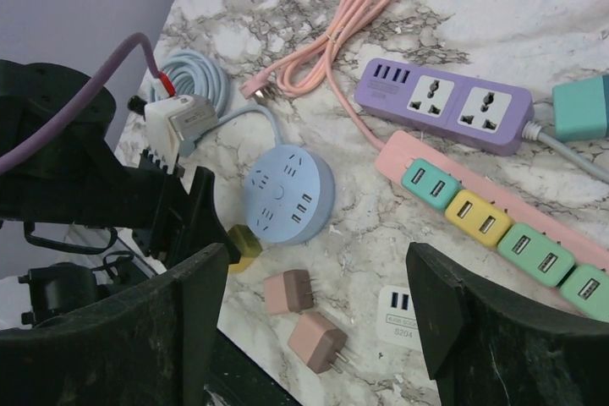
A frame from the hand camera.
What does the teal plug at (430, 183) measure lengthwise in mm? 40
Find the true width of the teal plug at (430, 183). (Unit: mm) 25
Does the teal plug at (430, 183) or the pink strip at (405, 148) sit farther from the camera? pink strip
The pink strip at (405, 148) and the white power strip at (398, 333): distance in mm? 160
